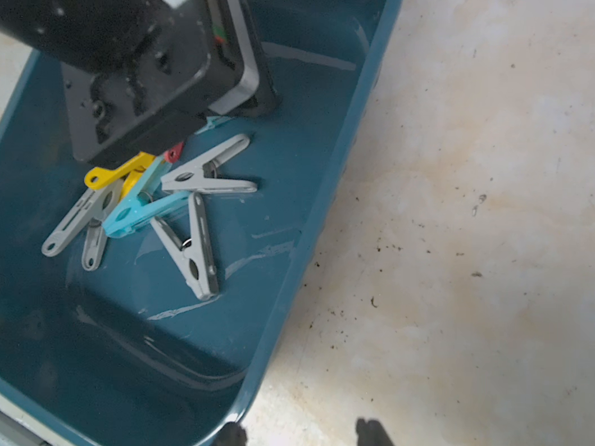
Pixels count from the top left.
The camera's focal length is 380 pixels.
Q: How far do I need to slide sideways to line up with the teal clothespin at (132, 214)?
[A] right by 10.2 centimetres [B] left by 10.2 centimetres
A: B
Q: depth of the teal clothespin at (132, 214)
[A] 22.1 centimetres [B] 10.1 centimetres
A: A
